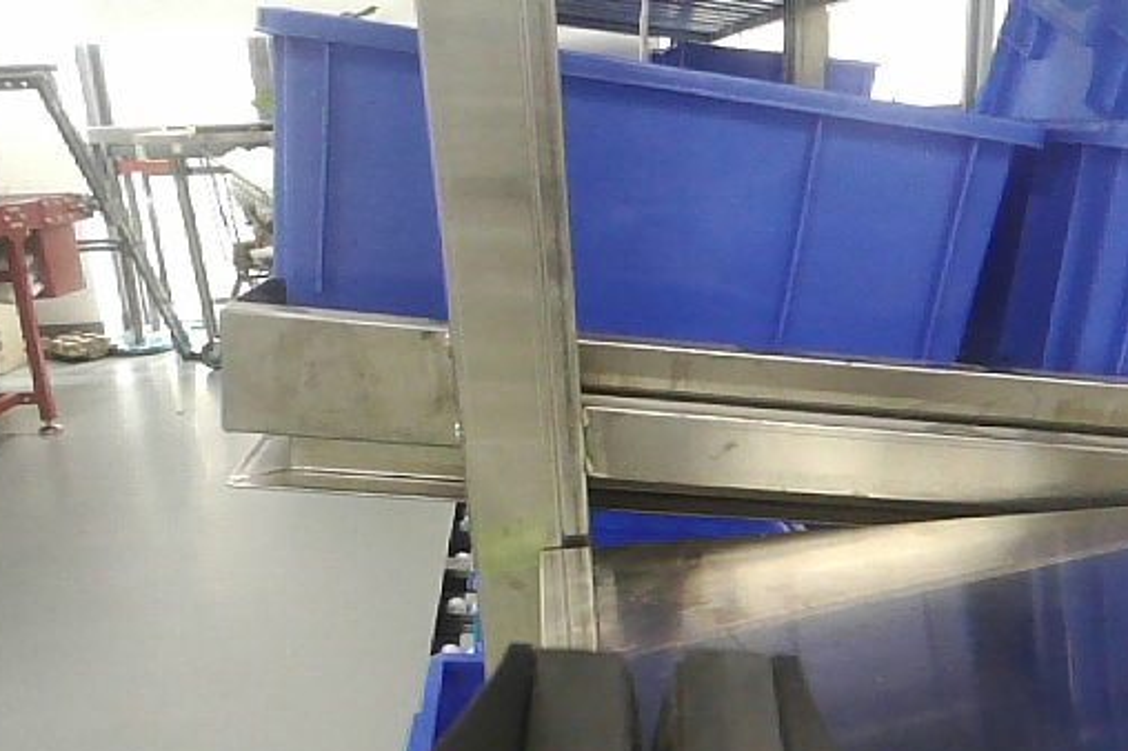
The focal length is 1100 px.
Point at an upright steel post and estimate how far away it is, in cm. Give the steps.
Position in the image: (502, 269)
Edge pixels: (451, 337), (573, 324)
Apparent size = sqrt((573 - 451)^2 + (337 - 324)^2) = 123 px
Actual size ≈ 5.8 cm
Distance from the camera = focal length * actual size / apparent size = 1100 * 5.8 / 123 = 51.9 cm
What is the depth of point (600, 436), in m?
0.556
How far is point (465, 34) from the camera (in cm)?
47.9
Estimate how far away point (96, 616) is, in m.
1.866
